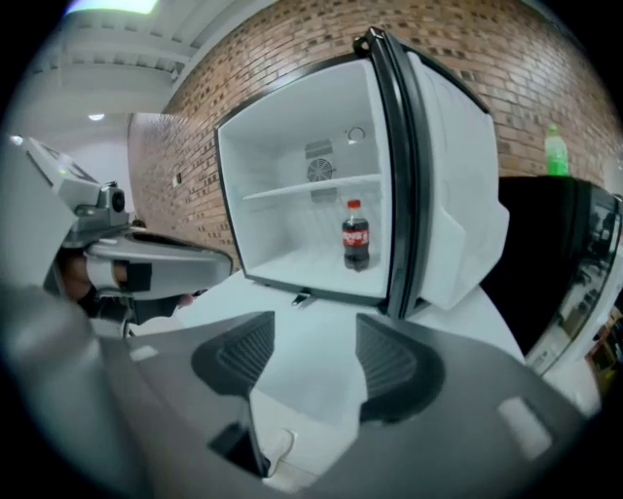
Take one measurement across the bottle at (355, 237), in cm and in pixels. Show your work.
Actual size ≈ 15.6 cm
Endpoints: (354, 200), (356, 270)
Size in the image = √((356 - 354)² + (270 - 200)²) = 70 px
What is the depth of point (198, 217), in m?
1.149
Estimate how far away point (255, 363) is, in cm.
6.9
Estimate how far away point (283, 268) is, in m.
0.410
